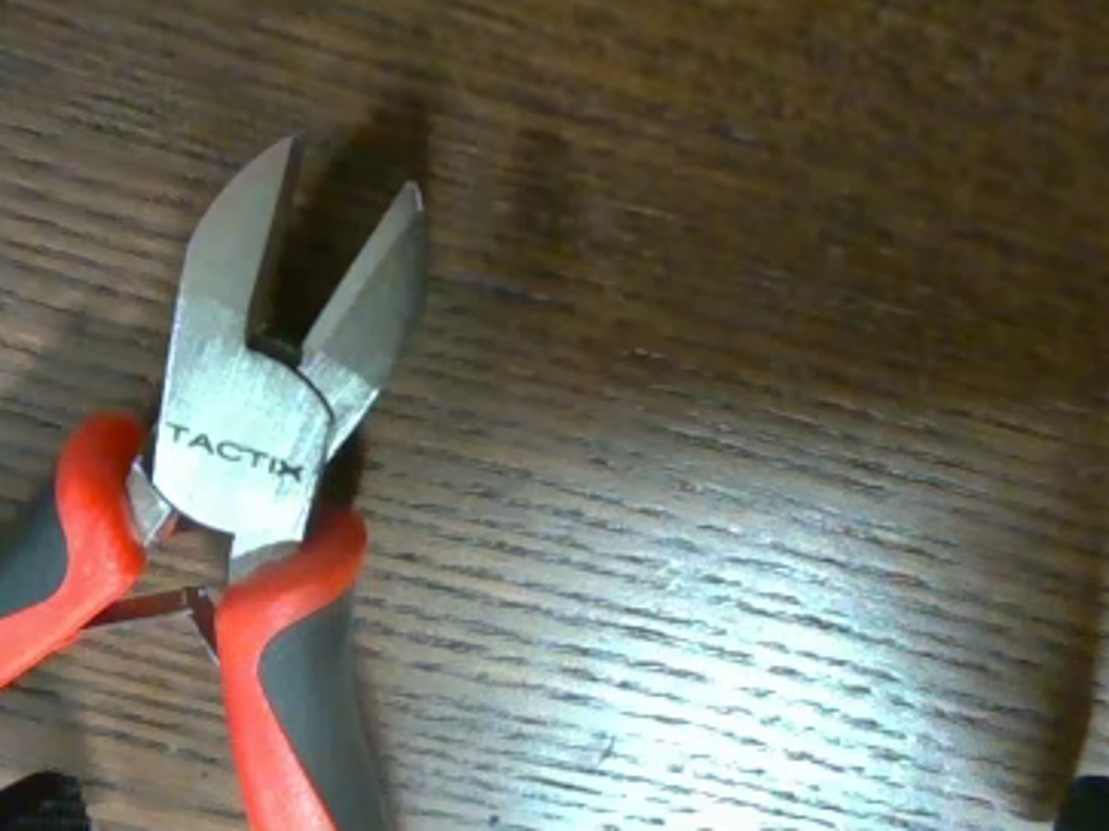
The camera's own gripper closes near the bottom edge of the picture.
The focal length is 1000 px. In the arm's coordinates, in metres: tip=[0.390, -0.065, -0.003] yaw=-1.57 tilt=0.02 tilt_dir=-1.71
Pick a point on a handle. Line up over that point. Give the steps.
Handle: pixel (307, 768)
Going straight down, the gripper lands at: (563, 780)
Gap right in the image ≈ -0.022 m
Gap up in the image ≈ 0.012 m
Image right, in the arm's axes = (cos(yaw), sin(yaw)) = (cos(-1.57), sin(-1.57)) = (0.001, -1.000)
Image up, in the arm's axes = (-sin(yaw), cos(yaw)) = (1.000, 0.001)
Move = gap right · image right + gap up · image up = -0.022 · (0.001, -1.000) + 0.012 · (1.000, 0.001) = (0.012, 0.022) m
Target = tip + move = (0.390, -0.065) + (0.012, 0.022) = (0.402, -0.043) m
Length of the move = √(0.012² + 0.022²) = 0.025 m
Lined up before the move (within 0.02 m)? 0.025 ≥ 0.02, so no
